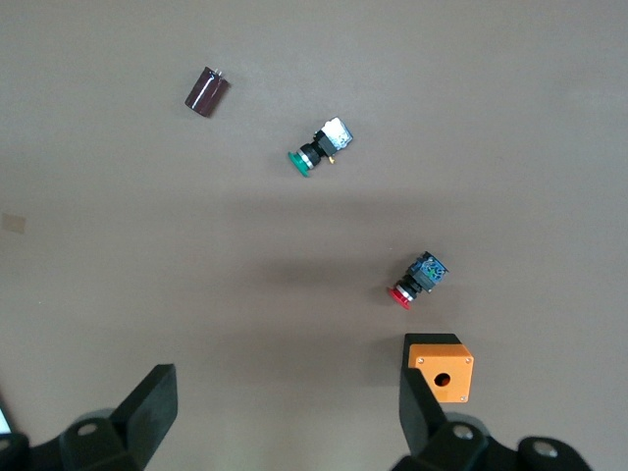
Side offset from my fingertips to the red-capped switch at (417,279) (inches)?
right by 5.9 in
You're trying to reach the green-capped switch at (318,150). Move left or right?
right
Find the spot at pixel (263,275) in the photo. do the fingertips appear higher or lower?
lower
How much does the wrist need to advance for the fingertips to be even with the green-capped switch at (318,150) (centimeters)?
32.4 cm
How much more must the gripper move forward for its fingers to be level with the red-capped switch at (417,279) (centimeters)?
33.9 cm
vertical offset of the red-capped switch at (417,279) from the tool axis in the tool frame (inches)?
down by 1.4 in
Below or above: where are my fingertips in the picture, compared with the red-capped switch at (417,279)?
below
